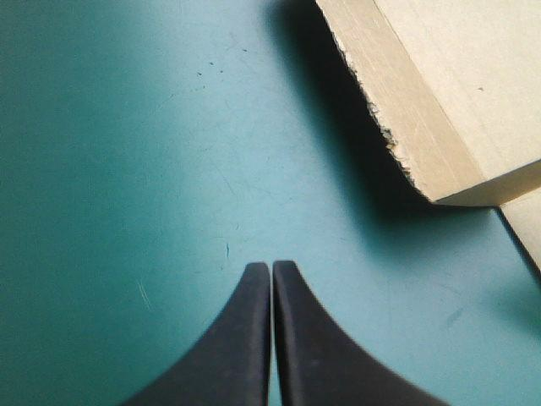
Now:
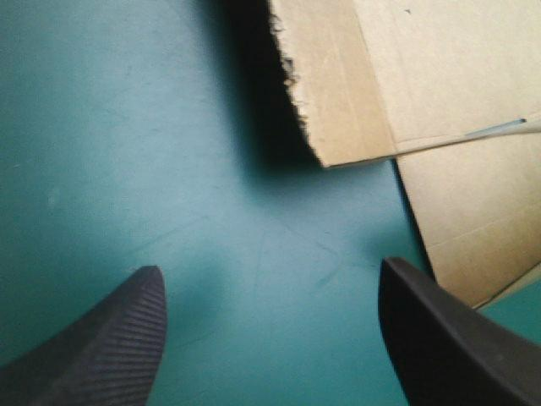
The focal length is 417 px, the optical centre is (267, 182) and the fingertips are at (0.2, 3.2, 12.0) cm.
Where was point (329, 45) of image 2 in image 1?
[417, 119]
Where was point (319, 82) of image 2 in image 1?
[414, 144]
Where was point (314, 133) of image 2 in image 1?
[417, 179]
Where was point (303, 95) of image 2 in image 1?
[403, 153]
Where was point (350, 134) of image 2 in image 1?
[449, 182]
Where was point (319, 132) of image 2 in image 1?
[421, 179]
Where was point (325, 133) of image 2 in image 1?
[427, 180]
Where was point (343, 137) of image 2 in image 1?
[443, 183]
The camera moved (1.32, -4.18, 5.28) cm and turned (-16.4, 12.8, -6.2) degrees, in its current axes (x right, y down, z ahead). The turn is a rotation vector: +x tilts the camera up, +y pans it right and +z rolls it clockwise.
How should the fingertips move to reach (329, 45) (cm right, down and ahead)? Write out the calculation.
Same point in image 1: (417, 119)
Lens distortion: small
With the camera's turn undone = (417, 119) rotated by (16.4, -12.8, 6.2) degrees = (338, 8)
Shift in y = 8 - 45 = -37 px
Pixels from centre = 8 - 182 = -174 px
Depth = (focal length * move down - pixels from centre * move ahead) / shift = (417 * (-4.18) - (-174) * 5.28) / (-37) = (-1743.06 - (-918.72)) / (-37) = -824.34 / (-37) = 22.3 cm
Right of the camera = (x - centre x) * depth / focal length = (329 - 267) * 22.3 / 417 = 3.3 cm
Down from the camera = (y - centre y) * depth / focal length = (45 - 182) * 22.3 / 417 = -7.3 cm
From the fingertips = (right, down, depth) - fingertips = (3.3, -7.3, 22.3) - (0.2, 3.2, 12.0) = (3.1, -10.5, 10.3) cm
Would closing now pinch that exact spot? no
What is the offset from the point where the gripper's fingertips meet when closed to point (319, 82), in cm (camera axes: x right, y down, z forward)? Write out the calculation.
Same point in image 1: (414, 144)
Lens distortion: small
With the camera's turn undone = (414, 144) rotated by (16.4, -12.8, 6.2) degrees = (331, 34)
Shift in y = 34 - 82 = -48 px
Pixels from centre = 34 - 182 = -148 px
Depth = (focal length * move down - pixels from centre * move ahead) / shift = (417 * (-4.18) - (-148) * 5.28) / (-48) = (-1743.06 - (-781.44)) / (-48) = -961.62 / (-48) = 20.0 cm
Right of the camera = (x - centre x) * depth / focal length = (319 - 267) * 20.0 / 417 = 2.5 cm
Down from the camera = (y - centre y) * depth / focal length = (82 - 182) * 20.0 / 417 = -4.8 cm
From the fingertips = (right, down, depth) - fingertips = (2.5, -4.8, 20.0) - (0.2, 3.2, 12.0) = (2.3, -8.0, 8.0) cm
Would closing now pinch that exact spot? no
